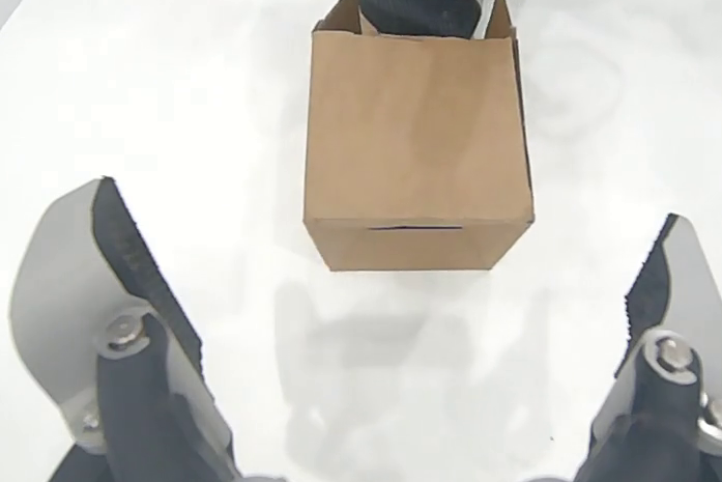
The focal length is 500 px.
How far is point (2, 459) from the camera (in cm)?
19.5
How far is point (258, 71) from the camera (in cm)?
28.0
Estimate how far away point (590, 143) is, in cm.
27.7
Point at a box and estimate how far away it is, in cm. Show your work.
Location: (419, 170)
Opposite edges: (308, 119), (523, 119)
Apparent size = 523 - 308 = 215 px
Physical size ≈ 8.2 cm
Depth = focal length × physical size / apparent size = 500 × 8.2 / 215 = 19.1 cm
